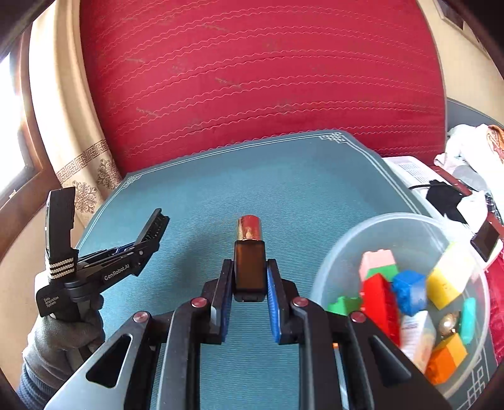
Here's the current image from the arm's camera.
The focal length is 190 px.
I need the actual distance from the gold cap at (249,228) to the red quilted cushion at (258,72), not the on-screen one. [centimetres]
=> around 60.4 centimetres
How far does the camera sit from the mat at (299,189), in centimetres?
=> around 32.8 centimetres
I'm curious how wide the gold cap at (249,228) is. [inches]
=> around 0.6 inches
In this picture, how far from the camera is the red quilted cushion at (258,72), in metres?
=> around 0.505 metres
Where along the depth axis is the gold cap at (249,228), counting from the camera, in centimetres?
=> around 13.2 centimetres
